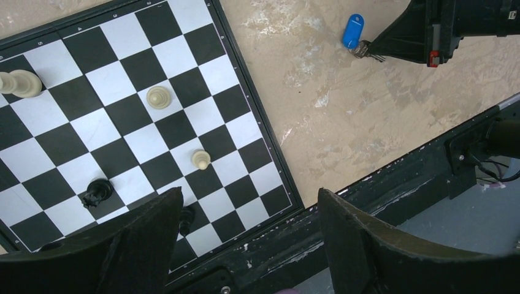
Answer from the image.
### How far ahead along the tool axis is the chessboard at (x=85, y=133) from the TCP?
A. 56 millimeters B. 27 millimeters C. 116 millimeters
C.

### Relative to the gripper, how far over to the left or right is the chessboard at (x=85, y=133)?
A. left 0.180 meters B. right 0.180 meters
A.

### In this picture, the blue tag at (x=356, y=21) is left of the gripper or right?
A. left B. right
B.

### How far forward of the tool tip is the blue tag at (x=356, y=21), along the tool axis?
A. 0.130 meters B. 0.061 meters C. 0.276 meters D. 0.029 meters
C.

